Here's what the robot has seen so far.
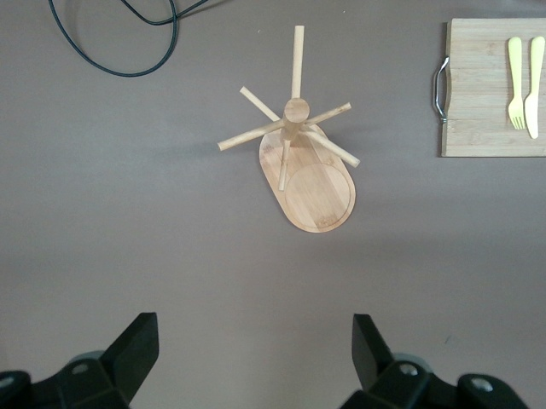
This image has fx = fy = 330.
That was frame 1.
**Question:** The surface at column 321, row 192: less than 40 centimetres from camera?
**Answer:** No

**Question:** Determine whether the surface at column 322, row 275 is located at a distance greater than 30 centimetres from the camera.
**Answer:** Yes

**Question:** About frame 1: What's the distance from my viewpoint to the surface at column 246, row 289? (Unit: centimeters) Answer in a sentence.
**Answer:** The z-distance from the camera to the surface at column 246, row 289 is 63.5 centimetres.

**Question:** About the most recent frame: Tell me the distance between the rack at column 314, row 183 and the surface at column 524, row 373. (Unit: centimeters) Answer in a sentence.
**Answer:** A string stretched from the rack at column 314, row 183 to the surface at column 524, row 373 would measure 57.4 centimetres.

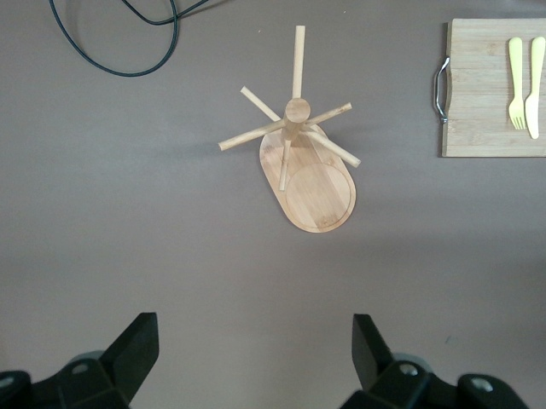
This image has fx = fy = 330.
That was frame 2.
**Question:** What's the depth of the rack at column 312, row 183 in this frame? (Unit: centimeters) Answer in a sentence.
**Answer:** The distance from the camera to the rack at column 312, row 183 comes out to 60.6 centimetres.

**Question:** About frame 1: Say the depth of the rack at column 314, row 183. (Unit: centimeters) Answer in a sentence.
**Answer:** Along the camera's viewing axis, the rack at column 314, row 183 is 60.6 centimetres out.

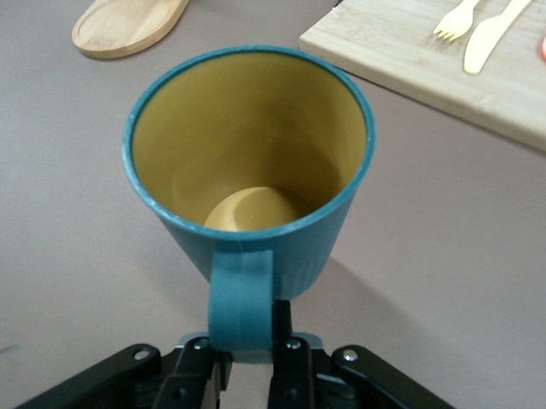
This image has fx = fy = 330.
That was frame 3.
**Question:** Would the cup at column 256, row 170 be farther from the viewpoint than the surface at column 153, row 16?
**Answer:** No

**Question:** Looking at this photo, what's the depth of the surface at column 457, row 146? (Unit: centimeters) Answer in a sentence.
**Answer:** In camera coordinates, the surface at column 457, row 146 has a depth of 26.0 centimetres.

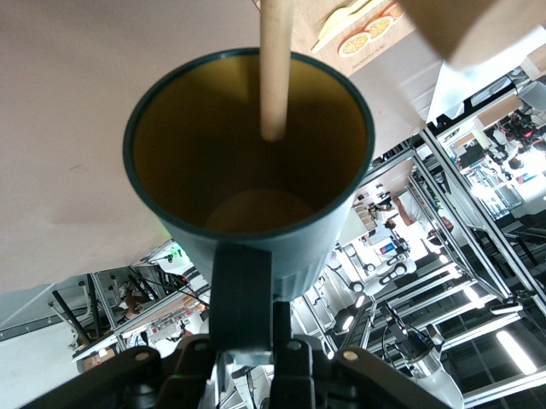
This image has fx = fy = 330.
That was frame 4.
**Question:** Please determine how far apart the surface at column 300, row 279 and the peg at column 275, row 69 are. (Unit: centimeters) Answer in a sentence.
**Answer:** The distance separating the surface at column 300, row 279 and the peg at column 275, row 69 is roughly 8.2 centimetres.

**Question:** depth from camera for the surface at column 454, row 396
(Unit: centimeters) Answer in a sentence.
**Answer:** The surface at column 454, row 396 has a depth from the camera of 87.8 centimetres.

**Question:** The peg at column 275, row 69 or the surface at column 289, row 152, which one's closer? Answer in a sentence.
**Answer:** From the camera's viewpoint, the closer of the surface at column 289, row 152 and the peg at column 275, row 69 is the peg at column 275, row 69.

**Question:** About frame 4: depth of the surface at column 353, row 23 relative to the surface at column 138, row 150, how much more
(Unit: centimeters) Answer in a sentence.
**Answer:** The depth gap between the surface at column 138, row 150 and the farther surface at column 353, row 23 is 39.3 centimetres.

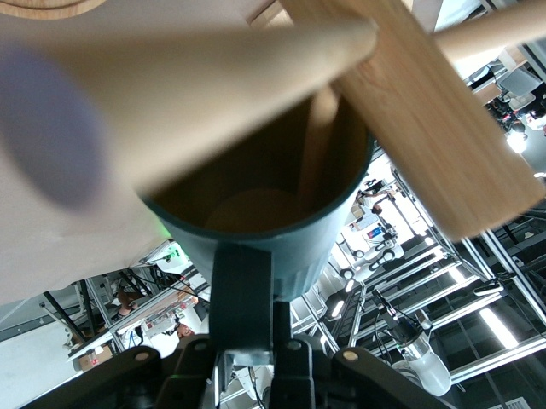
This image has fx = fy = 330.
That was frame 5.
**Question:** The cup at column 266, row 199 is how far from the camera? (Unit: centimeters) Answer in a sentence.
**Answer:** The image puts the cup at column 266, row 199 at a depth of 19.5 centimetres.

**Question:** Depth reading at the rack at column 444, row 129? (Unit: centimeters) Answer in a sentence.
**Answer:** The distance from the camera to the rack at column 444, row 129 is 9.3 centimetres.

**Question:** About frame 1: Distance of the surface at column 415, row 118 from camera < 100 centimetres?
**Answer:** Yes

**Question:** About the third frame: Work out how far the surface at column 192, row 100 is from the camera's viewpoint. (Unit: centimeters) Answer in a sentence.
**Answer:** The estimated depth of the surface at column 192, row 100 from the camera is 13.3 centimetres.

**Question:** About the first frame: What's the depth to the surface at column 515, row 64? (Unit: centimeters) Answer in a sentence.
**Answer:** The range from the camera to the surface at column 515, row 64 is 57.6 centimetres.

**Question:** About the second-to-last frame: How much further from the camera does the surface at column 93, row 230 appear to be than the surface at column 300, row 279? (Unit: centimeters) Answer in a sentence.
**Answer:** Compared with the surface at column 300, row 279, the surface at column 93, row 230 is farther from the lens by 60.8 centimetres.

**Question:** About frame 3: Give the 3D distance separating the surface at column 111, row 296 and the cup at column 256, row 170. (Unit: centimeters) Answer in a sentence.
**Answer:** The surface at column 111, row 296 and the cup at column 256, row 170 sit about 14.5 centimetres from each other.

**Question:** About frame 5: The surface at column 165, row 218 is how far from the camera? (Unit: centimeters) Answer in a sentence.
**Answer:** The surface at column 165, row 218 lies at roughly 9.9 centimetres from the camera.

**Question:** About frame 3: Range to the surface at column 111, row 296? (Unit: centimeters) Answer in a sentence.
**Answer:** Seen from the camera, the surface at column 111, row 296 lies at a depth of 23.6 centimetres.

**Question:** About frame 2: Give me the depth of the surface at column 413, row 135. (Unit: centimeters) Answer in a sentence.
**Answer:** Looking through the camera, the surface at column 413, row 135 is about 60.9 centimetres away.

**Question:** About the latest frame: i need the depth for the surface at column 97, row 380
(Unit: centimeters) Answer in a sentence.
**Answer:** The surface at column 97, row 380 appears at a camera distance of 9.7 centimetres.

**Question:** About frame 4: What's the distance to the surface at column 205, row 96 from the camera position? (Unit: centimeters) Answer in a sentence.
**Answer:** The range from the camera to the surface at column 205, row 96 is 14.0 centimetres.

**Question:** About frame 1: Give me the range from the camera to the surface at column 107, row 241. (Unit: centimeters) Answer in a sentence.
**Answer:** Relative to the camera, the surface at column 107, row 241 sits at a depth of 62.2 centimetres.

